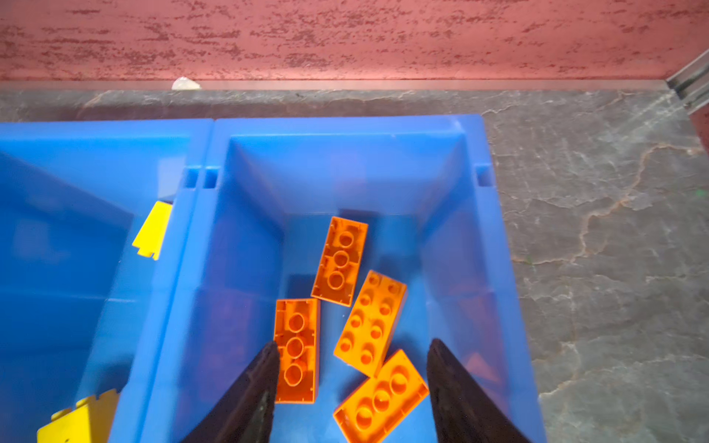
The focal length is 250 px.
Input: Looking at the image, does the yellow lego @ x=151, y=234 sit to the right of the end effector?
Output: no
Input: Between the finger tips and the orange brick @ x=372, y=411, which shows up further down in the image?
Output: the orange brick @ x=372, y=411
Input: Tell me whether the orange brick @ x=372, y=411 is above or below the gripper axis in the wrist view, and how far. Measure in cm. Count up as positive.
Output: -10.8
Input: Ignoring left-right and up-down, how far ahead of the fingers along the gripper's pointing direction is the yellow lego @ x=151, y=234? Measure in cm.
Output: 11.8
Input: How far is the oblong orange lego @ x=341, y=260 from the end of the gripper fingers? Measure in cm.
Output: 11.1
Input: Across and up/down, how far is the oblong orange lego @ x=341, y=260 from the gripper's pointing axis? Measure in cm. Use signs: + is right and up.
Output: -0.6, -3.6
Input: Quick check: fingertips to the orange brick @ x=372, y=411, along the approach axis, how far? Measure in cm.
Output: 3.7
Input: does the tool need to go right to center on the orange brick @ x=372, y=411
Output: yes
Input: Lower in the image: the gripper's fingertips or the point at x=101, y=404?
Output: the point at x=101, y=404
